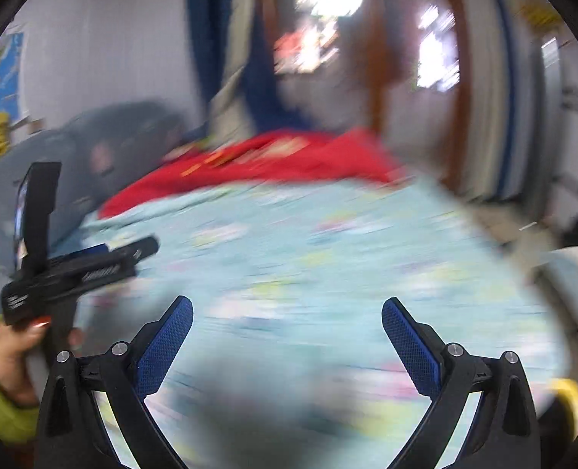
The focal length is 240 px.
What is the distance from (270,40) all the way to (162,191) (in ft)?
5.060

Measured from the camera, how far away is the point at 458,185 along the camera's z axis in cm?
168.4

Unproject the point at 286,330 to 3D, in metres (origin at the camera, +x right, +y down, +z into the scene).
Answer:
(-0.003, 0.099, 0.228)

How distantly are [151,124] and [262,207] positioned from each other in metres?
1.402

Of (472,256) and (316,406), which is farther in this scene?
(472,256)

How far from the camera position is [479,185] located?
148.2cm

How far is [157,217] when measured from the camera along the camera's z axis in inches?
17.83

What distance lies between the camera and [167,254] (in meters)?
0.343

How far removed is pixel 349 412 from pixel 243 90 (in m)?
1.458

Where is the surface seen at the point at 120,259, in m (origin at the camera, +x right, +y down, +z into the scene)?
(-0.126, 0.019, 0.141)

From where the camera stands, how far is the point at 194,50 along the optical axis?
108.1 centimetres

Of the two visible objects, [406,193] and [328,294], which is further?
[406,193]

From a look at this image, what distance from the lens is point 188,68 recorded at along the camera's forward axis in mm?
1310

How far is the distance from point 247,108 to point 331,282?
1.225 meters

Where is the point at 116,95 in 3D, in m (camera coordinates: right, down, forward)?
(-1.122, -0.906, 1.008)

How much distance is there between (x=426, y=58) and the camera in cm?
125.6

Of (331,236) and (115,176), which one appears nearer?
(331,236)

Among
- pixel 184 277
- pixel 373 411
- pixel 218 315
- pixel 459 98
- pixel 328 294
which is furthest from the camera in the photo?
pixel 459 98

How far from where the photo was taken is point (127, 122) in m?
1.108

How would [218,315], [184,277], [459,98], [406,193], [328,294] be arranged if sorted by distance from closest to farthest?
[218,315] → [328,294] → [184,277] → [406,193] → [459,98]

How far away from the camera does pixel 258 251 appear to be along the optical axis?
0.343 m

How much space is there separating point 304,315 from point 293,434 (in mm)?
131
